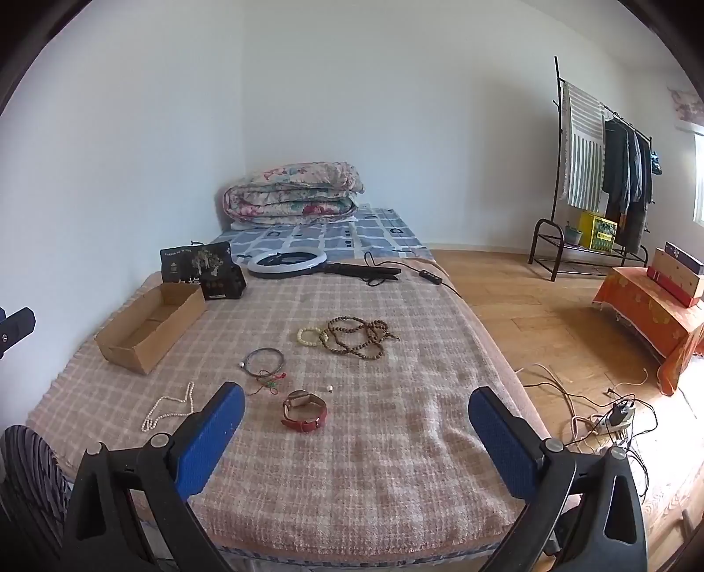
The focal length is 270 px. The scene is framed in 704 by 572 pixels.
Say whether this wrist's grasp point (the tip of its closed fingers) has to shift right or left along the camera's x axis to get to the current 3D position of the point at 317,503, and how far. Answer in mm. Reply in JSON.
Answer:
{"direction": "left", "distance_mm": 41}

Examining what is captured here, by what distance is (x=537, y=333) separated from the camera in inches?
40.27

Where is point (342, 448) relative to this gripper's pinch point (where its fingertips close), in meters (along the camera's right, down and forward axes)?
(-0.016, 0.141, 0.174)

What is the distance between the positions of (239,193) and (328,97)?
920mm

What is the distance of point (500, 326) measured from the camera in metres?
1.09

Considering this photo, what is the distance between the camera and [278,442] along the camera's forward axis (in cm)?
30.7

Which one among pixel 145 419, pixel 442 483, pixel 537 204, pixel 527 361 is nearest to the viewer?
pixel 442 483

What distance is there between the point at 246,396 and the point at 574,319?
1.53 meters

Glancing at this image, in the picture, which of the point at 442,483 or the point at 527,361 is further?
the point at 527,361

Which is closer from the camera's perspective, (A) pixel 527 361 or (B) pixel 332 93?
(A) pixel 527 361

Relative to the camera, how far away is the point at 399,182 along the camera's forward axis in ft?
5.66

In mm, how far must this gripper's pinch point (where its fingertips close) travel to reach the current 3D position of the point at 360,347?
345

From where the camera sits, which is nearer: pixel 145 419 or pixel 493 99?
pixel 145 419

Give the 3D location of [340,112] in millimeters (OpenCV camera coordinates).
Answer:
(-93, -1289, 1466)

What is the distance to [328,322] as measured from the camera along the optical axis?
546 millimetres

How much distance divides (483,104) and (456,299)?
5.856 ft

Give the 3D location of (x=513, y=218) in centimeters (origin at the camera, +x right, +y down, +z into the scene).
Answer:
(128.0, -70.3, 183.1)

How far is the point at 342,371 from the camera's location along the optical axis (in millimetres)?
426

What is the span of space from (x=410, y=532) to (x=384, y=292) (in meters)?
0.53

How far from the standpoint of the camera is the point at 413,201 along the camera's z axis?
1791 millimetres

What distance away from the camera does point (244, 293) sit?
66.6 centimetres

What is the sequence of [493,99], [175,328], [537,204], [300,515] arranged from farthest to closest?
[537,204] > [493,99] > [175,328] > [300,515]

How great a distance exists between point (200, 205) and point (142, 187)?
0.44 metres

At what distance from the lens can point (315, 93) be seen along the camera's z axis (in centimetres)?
138.3

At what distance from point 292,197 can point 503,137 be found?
161.2cm

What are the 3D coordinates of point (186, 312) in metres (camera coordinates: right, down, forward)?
(-0.367, 0.014, 0.511)

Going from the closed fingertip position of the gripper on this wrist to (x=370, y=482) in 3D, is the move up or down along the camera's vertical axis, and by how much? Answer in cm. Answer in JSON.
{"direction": "down", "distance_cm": 16.4}
